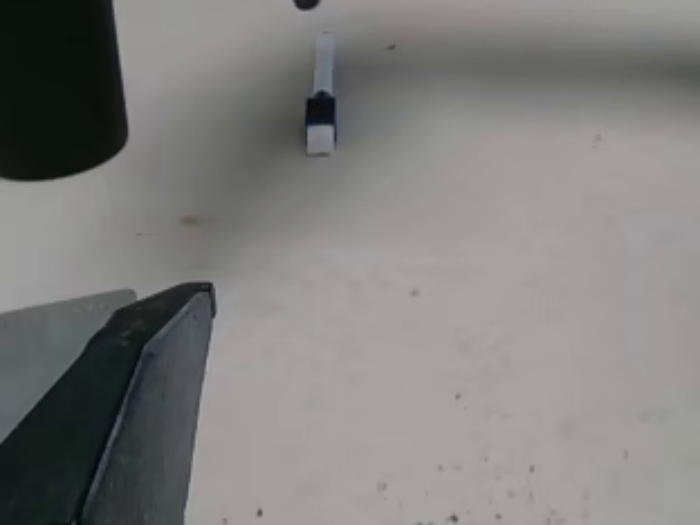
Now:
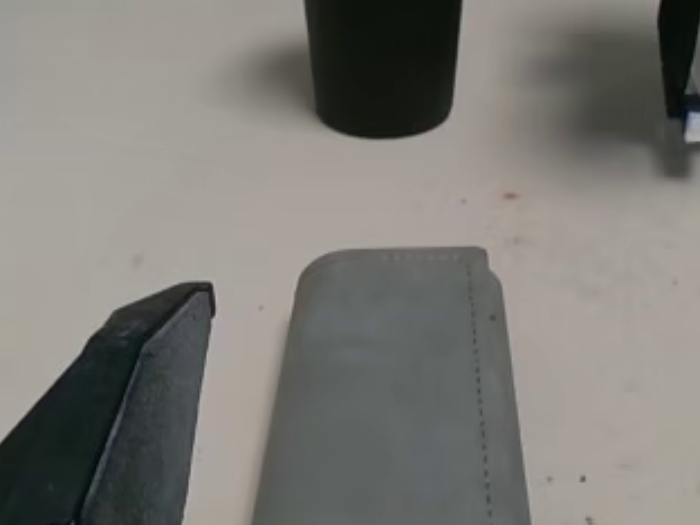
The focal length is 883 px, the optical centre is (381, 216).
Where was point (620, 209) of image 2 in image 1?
[300, 216]
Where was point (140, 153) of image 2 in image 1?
out of view
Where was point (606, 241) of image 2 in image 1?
[286, 251]
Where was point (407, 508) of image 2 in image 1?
out of view
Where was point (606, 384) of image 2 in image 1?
[285, 403]
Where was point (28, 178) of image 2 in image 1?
out of view
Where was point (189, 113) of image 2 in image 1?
out of view
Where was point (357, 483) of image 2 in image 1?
out of view
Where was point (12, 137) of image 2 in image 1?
out of view
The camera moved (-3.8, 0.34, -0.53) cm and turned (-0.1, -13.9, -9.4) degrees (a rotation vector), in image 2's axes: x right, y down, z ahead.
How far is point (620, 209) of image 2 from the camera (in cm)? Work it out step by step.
Match in image 1: (300, 216)
Lens distortion: small
Corrected for the turn = (300, 216) rotated by (0.1, 13.9, 9.4) degrees = (516, 219)
Disparity in x = 516 − 620 = -104 px
Pixels from centre = 516 − 381 = 135 px
Depth = (focal length × move right − pixels from centre × move ahead) / disparity = (883 × (-3.8) − 135 × (-0.53)) / (-104) = (-3355.4 − (-71.55)) / (-104) = -3283.85 / (-104) = 31.6 cm
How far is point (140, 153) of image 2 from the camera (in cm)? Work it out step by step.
Match in image 1: out of view, so can't triangulate
Depth by eye ≈ 35.3 cm
